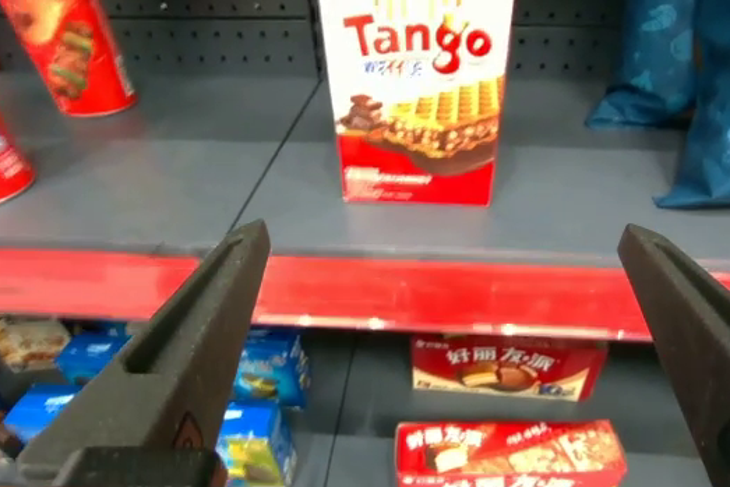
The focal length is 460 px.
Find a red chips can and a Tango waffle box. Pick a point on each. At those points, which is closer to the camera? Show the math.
Red chips can: pixel (62, 27), depth ≈ 37.7 cm
Tango waffle box: pixel (415, 50), depth ≈ 26.6 cm
Depths: 26.6 < 37.7
Closer to the camera: Tango waffle box
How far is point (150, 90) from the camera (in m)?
0.48
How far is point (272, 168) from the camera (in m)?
0.36
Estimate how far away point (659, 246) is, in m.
0.11
